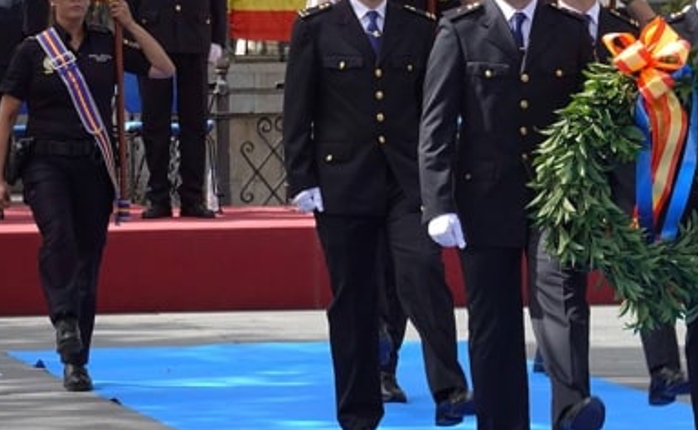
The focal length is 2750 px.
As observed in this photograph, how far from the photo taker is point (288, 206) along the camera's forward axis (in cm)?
2028

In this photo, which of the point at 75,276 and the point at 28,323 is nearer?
the point at 75,276

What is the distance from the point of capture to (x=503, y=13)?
10.2 metres

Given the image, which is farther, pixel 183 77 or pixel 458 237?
pixel 183 77

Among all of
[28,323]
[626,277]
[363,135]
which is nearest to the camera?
[626,277]

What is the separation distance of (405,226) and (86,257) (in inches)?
96.0

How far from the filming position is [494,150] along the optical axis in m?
10.1

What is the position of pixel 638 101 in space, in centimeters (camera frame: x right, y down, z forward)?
(102, -40, 971)

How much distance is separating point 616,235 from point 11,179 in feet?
14.7

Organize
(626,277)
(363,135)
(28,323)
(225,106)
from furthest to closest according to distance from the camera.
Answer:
(225,106) → (28,323) → (363,135) → (626,277)

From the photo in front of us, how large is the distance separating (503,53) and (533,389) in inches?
139

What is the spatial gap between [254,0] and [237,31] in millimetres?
392

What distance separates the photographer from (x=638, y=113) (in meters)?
9.71

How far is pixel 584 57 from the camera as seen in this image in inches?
403

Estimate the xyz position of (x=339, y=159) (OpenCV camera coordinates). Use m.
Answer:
(-0.04, -0.23, 11.23)

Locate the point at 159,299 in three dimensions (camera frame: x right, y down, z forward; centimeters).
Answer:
(-120, 54, 1749)

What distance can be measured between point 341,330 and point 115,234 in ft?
20.2

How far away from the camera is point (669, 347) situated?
12424 mm

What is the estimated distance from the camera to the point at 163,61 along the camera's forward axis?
14525 mm

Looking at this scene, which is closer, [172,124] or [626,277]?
[626,277]

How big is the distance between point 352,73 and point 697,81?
1937mm

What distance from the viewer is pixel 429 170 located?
9.98 metres

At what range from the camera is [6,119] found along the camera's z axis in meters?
13.1
